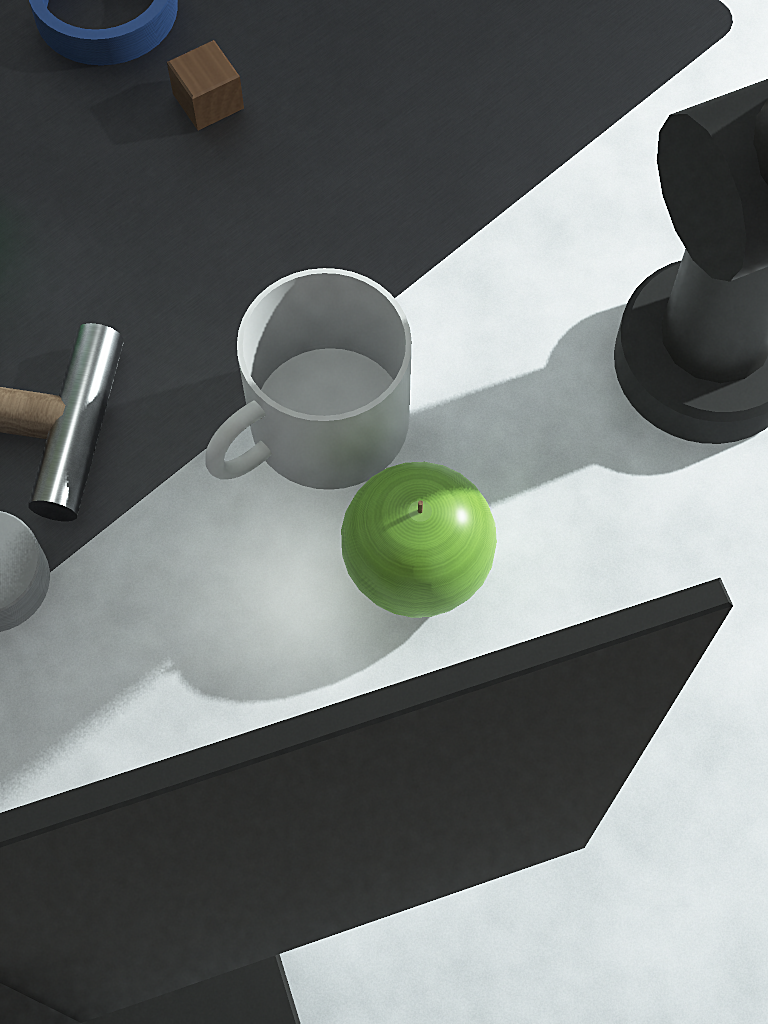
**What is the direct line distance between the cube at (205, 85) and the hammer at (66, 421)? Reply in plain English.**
A straight line from the cube at (205, 85) to the hammer at (66, 421) would be 23.1 centimetres long.

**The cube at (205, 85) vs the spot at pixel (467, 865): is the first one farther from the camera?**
Yes.

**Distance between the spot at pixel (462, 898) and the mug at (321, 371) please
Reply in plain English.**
The spot at pixel (462, 898) and the mug at (321, 371) sit about 30.3 centimetres from each other.

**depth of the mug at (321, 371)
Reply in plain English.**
The distance from the camera to the mug at (321, 371) is 87.0 centimetres.

